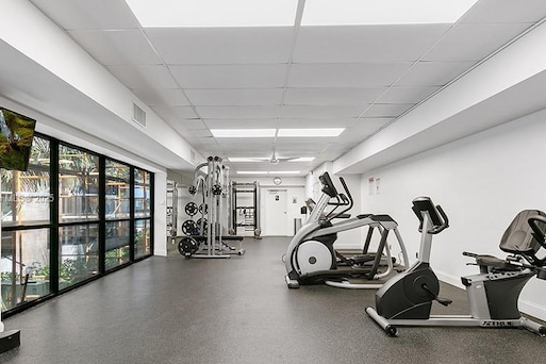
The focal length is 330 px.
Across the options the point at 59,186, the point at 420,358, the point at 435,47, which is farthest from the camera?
the point at 59,186

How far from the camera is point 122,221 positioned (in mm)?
6338

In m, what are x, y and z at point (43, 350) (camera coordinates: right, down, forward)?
(-1.85, 1.36, 2.49)

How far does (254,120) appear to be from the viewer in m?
5.14

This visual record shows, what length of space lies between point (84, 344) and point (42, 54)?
7.47 feet

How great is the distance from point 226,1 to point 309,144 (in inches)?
192

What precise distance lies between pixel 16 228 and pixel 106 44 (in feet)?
7.63

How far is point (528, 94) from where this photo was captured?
3056 mm

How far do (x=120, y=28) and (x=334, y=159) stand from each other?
7155 millimetres

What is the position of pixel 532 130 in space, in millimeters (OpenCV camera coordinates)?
(2721, -533, 3628)

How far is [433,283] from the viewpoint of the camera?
3.12 metres

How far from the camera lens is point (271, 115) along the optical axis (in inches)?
192

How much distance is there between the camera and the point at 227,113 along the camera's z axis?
4.73m

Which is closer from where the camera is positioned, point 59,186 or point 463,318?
point 463,318

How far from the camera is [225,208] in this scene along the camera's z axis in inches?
417

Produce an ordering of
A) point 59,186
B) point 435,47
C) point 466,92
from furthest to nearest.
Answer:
point 59,186 > point 466,92 > point 435,47

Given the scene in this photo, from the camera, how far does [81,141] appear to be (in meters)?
4.29

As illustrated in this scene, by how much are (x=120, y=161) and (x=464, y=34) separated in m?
5.55

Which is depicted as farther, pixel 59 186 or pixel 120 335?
pixel 59 186

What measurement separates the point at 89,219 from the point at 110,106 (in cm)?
259

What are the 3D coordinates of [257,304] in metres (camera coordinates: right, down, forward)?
(-0.19, 1.47, 3.84)

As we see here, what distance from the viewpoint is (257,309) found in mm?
3673

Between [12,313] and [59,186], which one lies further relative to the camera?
[59,186]
